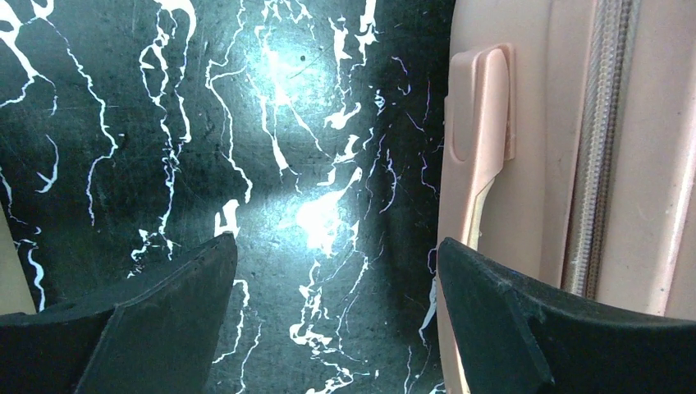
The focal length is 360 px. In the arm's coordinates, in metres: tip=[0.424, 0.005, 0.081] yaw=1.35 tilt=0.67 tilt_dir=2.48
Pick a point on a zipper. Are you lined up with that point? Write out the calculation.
Zipper: pixel (590, 186)
Where the gripper would land, going straight down: (303, 202)
Error right in the image ≈ 0.063 m
Error up in the image ≈ 0.033 m
Image right, in the arm's axes = (cos(yaw), sin(yaw)) = (cos(1.35), sin(1.35)) = (0.219, 0.976)
Image up, in the arm's axes = (-sin(yaw), cos(yaw)) = (-0.976, 0.219)
Move = error right · image right + error up · image up = 0.063 · (0.219, 0.976) + 0.033 · (-0.976, 0.219) = (-0.018, 0.069) m
Goal = tip + move = (0.424, 0.005) + (-0.018, 0.069) = (0.406, 0.074) m
Distance to move = √((-0.018)² + 0.069²) = 0.071 m
Lined up (within 0.02 m)? 0.071 ≥ 0.02, so no
